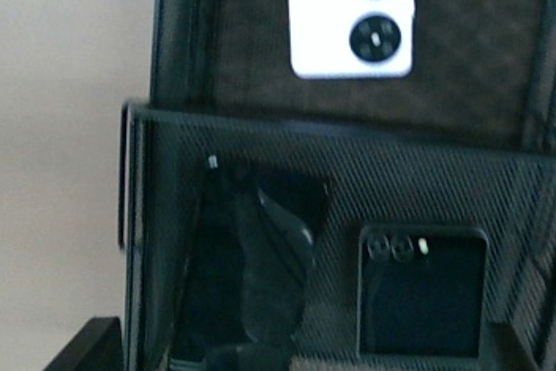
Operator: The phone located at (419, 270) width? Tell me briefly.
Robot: Probably around 7.0 cm.
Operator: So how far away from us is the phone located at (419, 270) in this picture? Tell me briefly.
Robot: Approximately 33.9 cm.
